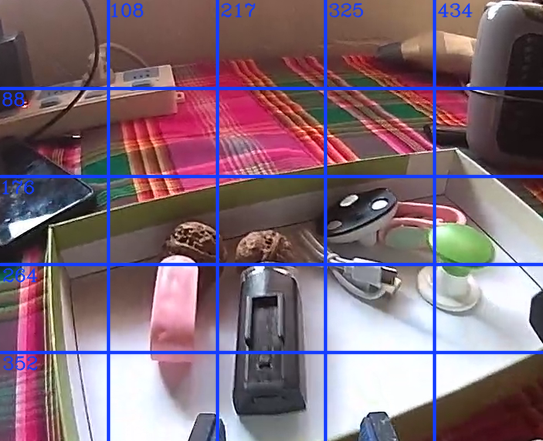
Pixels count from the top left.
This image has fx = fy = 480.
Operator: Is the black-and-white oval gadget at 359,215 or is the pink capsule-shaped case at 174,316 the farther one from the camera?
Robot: Of the black-and-white oval gadget at 359,215 and the pink capsule-shaped case at 174,316, the one with the larger depth is the black-and-white oval gadget.
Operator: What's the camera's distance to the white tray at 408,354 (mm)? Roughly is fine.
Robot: The depth of the white tray at 408,354 is 196 mm.
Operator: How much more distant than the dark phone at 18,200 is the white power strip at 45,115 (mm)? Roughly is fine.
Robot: The difference in camera distance, the white power strip at 45,115 minus the dark phone at 18,200, is 90 mm.
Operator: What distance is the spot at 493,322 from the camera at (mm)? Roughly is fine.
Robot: The camera sees the spot at 493,322 at a depth of 212 mm.
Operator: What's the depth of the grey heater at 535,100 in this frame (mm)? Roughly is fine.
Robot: From the lens, the grey heater at 535,100 is about 306 mm away.
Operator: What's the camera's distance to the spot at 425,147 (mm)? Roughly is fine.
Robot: Looking through the camera, the spot at 425,147 is about 368 mm away.
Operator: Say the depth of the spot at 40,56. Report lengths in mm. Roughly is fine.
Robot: The spot at 40,56 is at a depth of 483 mm.
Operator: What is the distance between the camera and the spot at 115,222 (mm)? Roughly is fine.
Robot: In camera coordinates, the spot at 115,222 has a depth of 226 mm.
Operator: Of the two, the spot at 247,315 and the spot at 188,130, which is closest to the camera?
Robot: The nearer to the camera, of the spot at 247,315 and the spot at 188,130, is the spot at 247,315.
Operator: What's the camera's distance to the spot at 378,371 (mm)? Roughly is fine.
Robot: From where the picture was taken, the spot at 378,371 is about 189 mm away.
